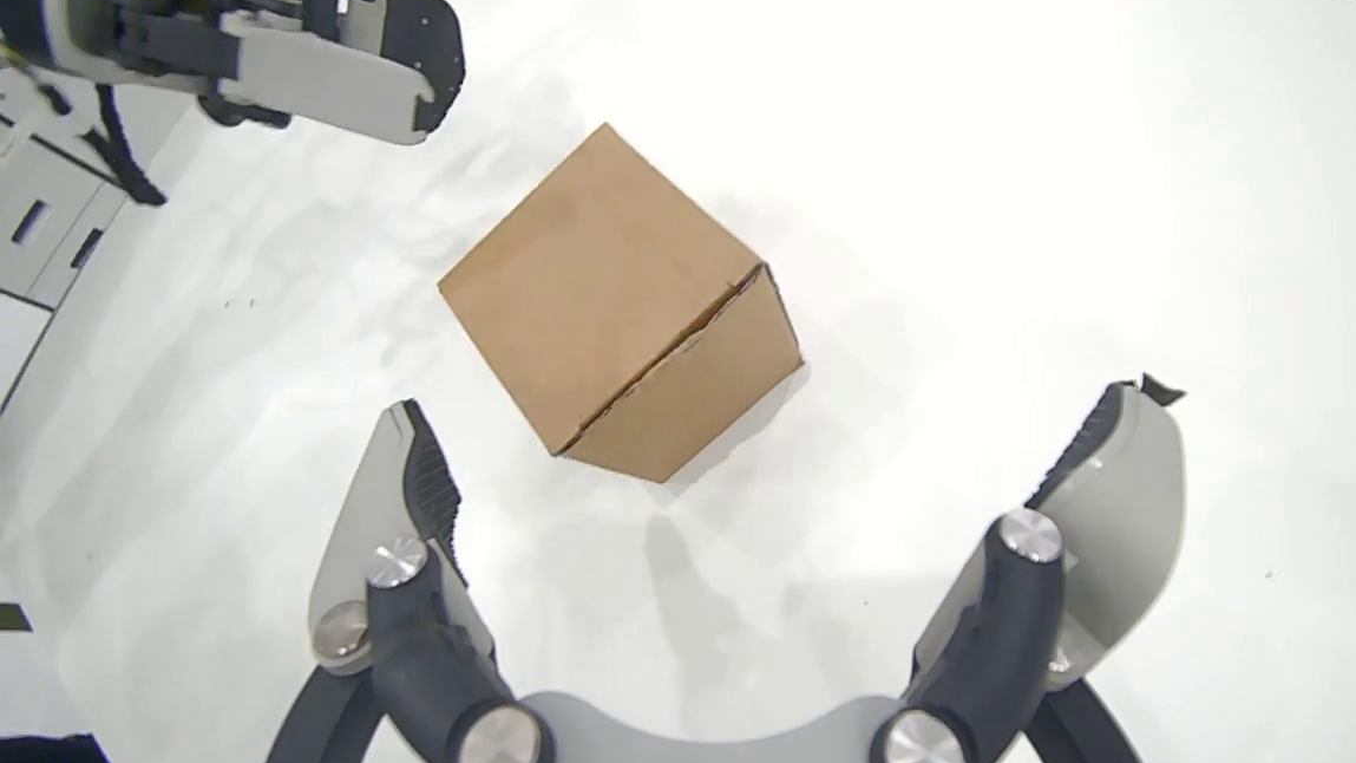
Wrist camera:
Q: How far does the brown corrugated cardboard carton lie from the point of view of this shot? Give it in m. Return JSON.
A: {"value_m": 0.172}
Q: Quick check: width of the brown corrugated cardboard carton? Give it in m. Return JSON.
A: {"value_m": 0.109}
